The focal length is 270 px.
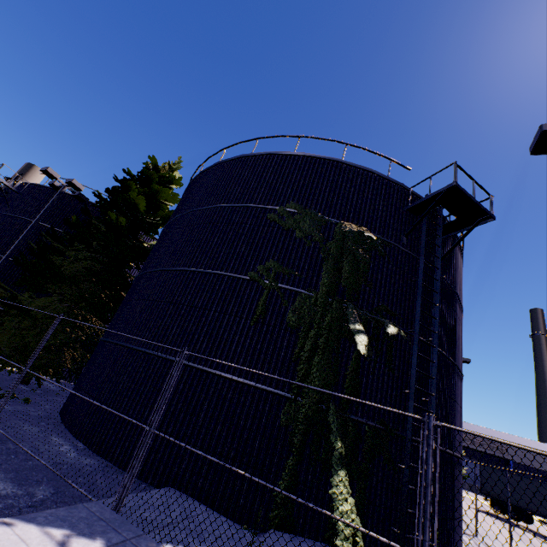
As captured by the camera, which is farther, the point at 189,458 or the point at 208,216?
the point at 208,216

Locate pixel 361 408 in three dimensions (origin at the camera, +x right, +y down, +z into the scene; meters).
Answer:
(2.49, 3.86, 7.79)

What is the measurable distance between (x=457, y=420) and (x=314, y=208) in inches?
375

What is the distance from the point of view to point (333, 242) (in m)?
9.65

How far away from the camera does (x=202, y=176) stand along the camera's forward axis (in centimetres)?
1409

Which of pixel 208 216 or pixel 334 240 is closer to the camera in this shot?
pixel 334 240

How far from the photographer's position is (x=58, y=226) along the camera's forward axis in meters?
20.1

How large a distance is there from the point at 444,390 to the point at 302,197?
865 cm

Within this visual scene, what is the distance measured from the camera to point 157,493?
20.2 feet

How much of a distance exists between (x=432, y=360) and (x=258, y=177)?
9386 millimetres

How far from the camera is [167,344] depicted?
875cm

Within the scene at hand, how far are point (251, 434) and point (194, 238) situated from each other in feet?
23.9

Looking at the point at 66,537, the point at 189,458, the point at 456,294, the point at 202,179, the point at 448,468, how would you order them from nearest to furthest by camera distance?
the point at 66,537, the point at 189,458, the point at 448,468, the point at 456,294, the point at 202,179

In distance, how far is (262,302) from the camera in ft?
28.5

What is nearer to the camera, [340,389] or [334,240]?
[340,389]

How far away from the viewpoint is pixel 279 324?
840 centimetres

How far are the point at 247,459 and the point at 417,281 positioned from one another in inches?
321

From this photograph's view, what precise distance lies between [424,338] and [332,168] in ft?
24.0

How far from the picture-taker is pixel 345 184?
1093 cm

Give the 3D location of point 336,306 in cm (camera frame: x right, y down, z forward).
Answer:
(198, 104, 864)

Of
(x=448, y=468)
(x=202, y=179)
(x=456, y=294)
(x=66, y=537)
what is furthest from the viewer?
(x=202, y=179)

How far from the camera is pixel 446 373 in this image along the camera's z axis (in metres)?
9.98

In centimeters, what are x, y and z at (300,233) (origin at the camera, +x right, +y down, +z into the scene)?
(97, -142, 980)
